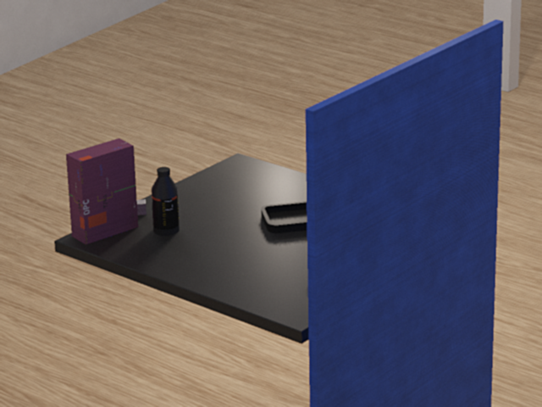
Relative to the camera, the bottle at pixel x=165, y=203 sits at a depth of 4.20 metres.
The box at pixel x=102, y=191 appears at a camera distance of 4.18 metres.
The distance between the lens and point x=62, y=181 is 6.52 metres.
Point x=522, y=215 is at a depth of 6.18 metres.
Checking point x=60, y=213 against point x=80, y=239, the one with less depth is point x=80, y=239.
